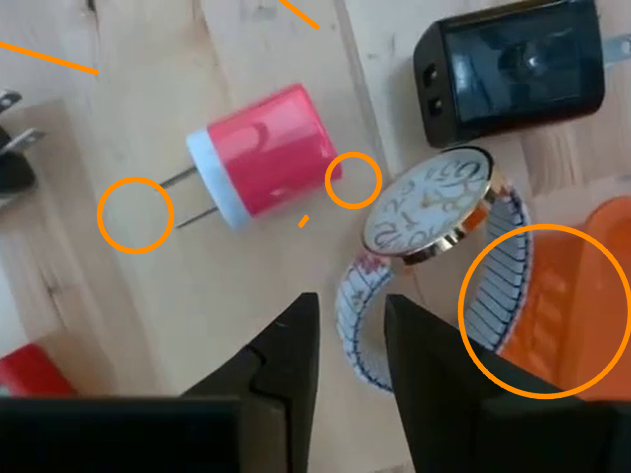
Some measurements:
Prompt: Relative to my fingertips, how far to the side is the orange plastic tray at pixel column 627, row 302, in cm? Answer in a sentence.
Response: The off-center distance of the orange plastic tray at pixel column 627, row 302 from the gripper centerline is 9.5cm right.

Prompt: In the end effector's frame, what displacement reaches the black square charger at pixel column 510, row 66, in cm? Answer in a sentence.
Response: The three-part move needed to put the fingertips on the black square charger at pixel column 510, row 66 is 3.8cm right, 5.9cm up and 1.5cm forward.

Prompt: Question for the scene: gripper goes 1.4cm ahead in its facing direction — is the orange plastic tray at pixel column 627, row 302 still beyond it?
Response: Yes

